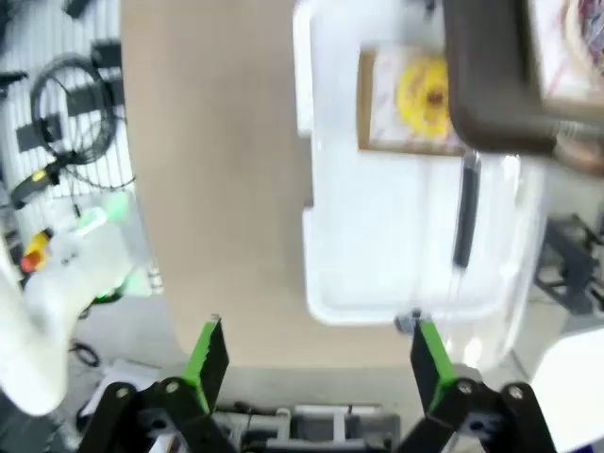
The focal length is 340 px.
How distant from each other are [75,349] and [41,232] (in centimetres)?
172.1

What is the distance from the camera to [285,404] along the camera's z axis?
6.462 ft

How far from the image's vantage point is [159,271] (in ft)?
1.676

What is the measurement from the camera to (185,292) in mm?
524

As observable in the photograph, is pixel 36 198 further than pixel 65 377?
Yes

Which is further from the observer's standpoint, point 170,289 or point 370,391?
point 370,391

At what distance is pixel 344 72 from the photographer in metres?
0.374

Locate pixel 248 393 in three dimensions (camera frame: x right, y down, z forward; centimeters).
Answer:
(-33.6, 97.8, 194.4)

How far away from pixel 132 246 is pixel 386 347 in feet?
1.759

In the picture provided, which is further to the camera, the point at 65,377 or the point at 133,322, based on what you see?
the point at 133,322

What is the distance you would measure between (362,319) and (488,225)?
23.0 centimetres

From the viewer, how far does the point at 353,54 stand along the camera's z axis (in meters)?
0.363

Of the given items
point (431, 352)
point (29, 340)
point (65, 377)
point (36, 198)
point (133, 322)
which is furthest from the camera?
point (133, 322)

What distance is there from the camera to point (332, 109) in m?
0.393

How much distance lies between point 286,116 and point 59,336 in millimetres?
472

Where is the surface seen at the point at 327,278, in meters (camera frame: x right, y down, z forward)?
(0.034, 0.063, 0.486)

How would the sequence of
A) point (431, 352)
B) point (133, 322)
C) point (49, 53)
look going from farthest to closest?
point (133, 322)
point (49, 53)
point (431, 352)

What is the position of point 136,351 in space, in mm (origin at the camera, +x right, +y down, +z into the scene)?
(-1000, 702, 1808)

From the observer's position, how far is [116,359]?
1859 mm

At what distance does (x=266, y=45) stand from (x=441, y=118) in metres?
0.227

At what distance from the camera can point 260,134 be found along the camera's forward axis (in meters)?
0.419

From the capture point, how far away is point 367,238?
458 mm

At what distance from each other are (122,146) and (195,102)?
274 mm
